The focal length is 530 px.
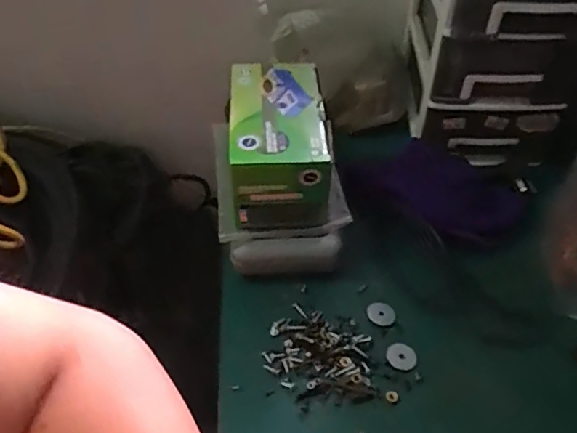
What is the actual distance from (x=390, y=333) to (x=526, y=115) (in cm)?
32.8

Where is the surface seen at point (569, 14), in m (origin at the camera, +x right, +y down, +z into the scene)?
(0.288, -0.208, 0.548)

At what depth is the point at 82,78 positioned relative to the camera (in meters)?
0.935

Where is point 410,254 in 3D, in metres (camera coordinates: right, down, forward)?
(0.138, 0.043, 0.601)

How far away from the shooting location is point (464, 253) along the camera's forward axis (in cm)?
60.4

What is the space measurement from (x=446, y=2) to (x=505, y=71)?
0.354 ft

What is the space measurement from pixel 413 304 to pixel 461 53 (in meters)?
0.288

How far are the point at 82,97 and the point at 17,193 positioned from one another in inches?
15.03

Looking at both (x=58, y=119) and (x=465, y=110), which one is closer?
(x=465, y=110)

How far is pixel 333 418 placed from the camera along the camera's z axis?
0.500 meters

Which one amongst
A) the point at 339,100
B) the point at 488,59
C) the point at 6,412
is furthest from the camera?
the point at 339,100

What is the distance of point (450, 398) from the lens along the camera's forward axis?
0.521m

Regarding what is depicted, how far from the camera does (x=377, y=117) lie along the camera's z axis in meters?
0.772

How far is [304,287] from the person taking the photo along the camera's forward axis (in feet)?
1.925

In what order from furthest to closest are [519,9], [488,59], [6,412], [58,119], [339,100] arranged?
[58,119] > [339,100] > [488,59] > [519,9] > [6,412]

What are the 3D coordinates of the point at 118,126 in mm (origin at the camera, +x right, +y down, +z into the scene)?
(-355, -187, 1112)

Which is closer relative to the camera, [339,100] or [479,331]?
[479,331]

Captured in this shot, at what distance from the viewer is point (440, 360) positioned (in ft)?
1.769

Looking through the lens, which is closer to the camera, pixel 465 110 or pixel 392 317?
pixel 392 317

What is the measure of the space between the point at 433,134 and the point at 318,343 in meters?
0.319

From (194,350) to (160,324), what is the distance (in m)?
0.076

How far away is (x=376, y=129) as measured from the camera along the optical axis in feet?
2.512

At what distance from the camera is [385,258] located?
59.8 cm
